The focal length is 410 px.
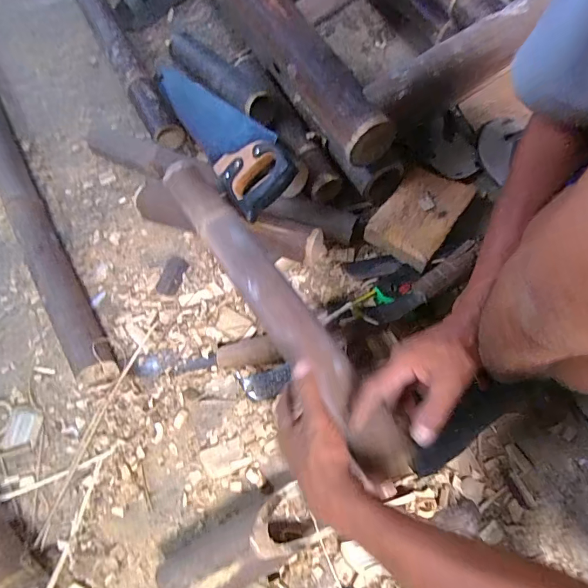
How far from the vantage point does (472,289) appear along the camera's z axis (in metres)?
0.42

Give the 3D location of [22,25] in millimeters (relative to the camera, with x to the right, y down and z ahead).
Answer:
(-580, -571, 959)

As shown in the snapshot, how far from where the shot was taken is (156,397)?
2.039ft

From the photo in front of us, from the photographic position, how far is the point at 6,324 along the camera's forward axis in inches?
27.67

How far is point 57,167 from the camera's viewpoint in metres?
0.82

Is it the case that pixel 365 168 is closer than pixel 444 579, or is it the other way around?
pixel 444 579

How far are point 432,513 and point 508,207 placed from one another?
0.39 m

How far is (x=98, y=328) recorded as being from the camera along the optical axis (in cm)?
64.9

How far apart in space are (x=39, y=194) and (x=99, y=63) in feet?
1.06

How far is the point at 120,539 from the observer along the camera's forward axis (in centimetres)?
54.6

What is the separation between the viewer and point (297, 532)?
0.54 metres

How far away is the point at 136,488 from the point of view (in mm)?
570

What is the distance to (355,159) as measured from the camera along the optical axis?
63.7 cm

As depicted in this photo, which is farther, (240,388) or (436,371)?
(240,388)

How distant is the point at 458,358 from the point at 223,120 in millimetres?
560

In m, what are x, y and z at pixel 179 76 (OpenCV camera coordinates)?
(-0.214, -0.406, 0.825)

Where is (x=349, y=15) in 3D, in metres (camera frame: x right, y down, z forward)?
(0.115, -0.563, 0.891)

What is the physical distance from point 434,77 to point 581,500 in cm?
61.4

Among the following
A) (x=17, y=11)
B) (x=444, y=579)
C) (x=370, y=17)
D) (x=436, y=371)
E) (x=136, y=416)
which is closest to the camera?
(x=444, y=579)

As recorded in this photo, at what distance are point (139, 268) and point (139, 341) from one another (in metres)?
0.14

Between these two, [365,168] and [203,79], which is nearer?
[365,168]

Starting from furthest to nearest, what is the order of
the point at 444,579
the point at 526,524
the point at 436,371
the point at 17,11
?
1. the point at 17,11
2. the point at 526,524
3. the point at 436,371
4. the point at 444,579

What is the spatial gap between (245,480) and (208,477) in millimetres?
53
